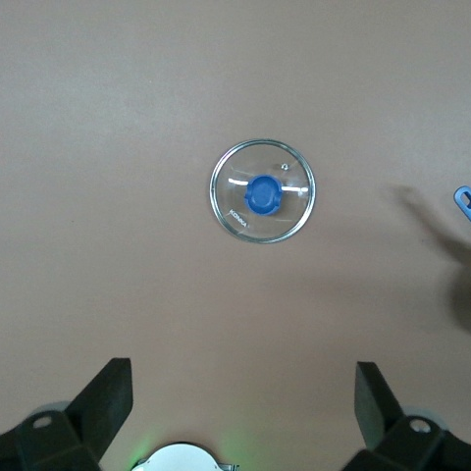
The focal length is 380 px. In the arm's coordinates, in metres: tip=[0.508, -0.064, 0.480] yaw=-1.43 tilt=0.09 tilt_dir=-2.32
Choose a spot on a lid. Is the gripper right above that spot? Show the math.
Lid: pixel (263, 191)
Going straight down, the gripper lands at: (244, 231)
Error right in the picture ≈ 0.030 m
Error up in the picture ≈ 0.067 m
Picture right, in the arm's axes = (cos(yaw), sin(yaw)) = (cos(-1.43), sin(-1.43)) = (0.140, -0.990)
Picture up, in the arm's axes = (-sin(yaw), cos(yaw)) = (0.990, 0.140)
Move = error right × picture right + error up × picture up = 0.030 × (0.140, -0.990) + 0.067 × (0.990, 0.140) = (0.071, -0.020) m
New position = tip + move = (0.508, -0.064) + (0.071, -0.020) = (0.579, -0.084) m
Length of the move = √(0.071² + (-0.020)²) = 0.074 m
Lined up (within 0.02 m)? 0.074 ≥ 0.02, so no
